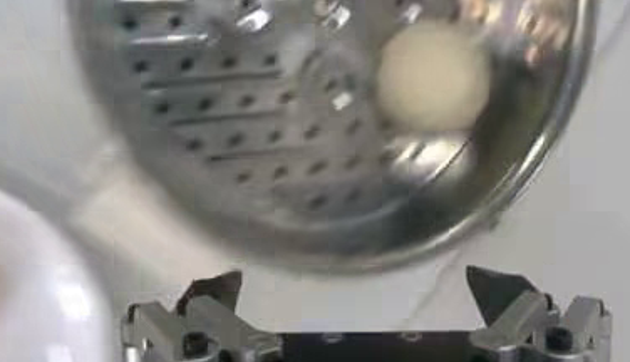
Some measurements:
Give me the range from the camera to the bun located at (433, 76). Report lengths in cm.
about 33.2 centimeters
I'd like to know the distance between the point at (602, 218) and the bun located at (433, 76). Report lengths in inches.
about 11.1 inches
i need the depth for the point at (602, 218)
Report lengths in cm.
about 50.9 centimeters
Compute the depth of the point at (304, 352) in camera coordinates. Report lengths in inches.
about 6.2 inches
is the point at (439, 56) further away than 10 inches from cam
yes
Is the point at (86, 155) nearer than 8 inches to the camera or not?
no
